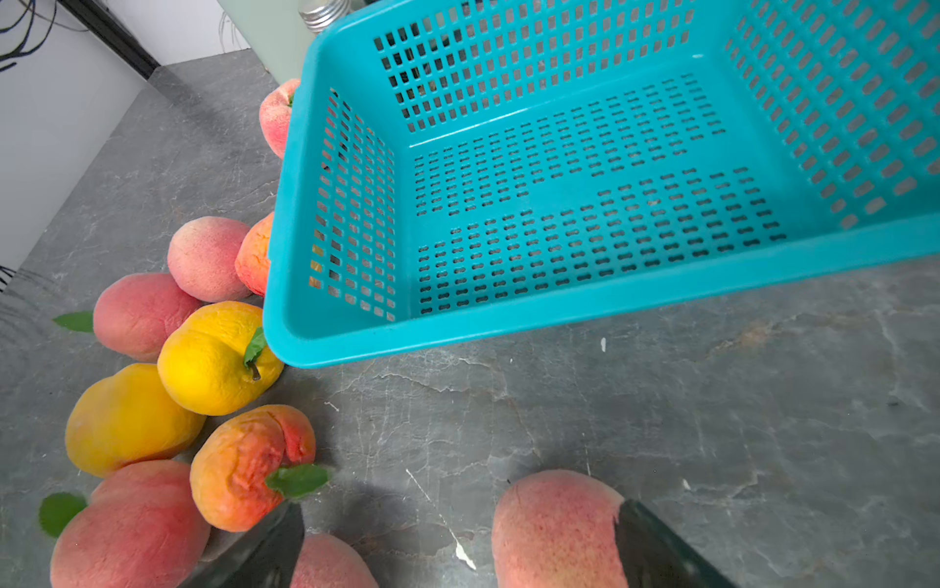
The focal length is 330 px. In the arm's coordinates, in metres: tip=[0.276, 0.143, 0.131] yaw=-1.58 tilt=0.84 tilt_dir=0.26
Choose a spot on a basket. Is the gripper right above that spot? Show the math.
Basket: pixel (546, 162)
Going straight down, the gripper lands at: (519, 445)
Error right in the picture ~ 0.033 m
Error up in the picture ~ 0.210 m
Picture right, in the arm's axes = (cos(yaw), sin(yaw)) = (cos(-1.58), sin(-1.58)) = (-0.009, -1.000)
Picture up, in the arm's axes = (-sin(yaw), cos(yaw)) = (1.000, -0.009)
Move = error right * picture right + error up * picture up = 0.033 * (-0.009, -1.000) + 0.210 * (1.000, -0.009) = (0.210, -0.035) m
Goal = tip + move = (0.276, 0.143) + (0.210, -0.035) = (0.486, 0.108) m
Distance to move = sqrt(0.210**2 + (-0.035)**2) = 0.213 m
Lined up (within 0.02 m)? 0.213 >= 0.02, so no
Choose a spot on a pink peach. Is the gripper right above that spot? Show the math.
Pink peach: pixel (142, 309)
Going straight down, the gripper lands at: (519, 445)
Error right in the picture ~ -0.291 m
Error up in the picture ~ 0.090 m
Picture right, in the arm's axes = (cos(yaw), sin(yaw)) = (cos(-1.58), sin(-1.58)) = (-0.009, -1.000)
Picture up, in the arm's axes = (-sin(yaw), cos(yaw)) = (1.000, -0.009)
Move = error right * picture right + error up * picture up = -0.291 * (-0.009, -1.000) + 0.090 * (1.000, -0.009) = (0.093, 0.290) m
Goal = tip + move = (0.276, 0.143) + (0.093, 0.290) = (0.369, 0.433) m
Distance to move = sqrt(0.093**2 + 0.290**2) = 0.305 m
Lined up (within 0.02 m)? 0.305 >= 0.02, so no
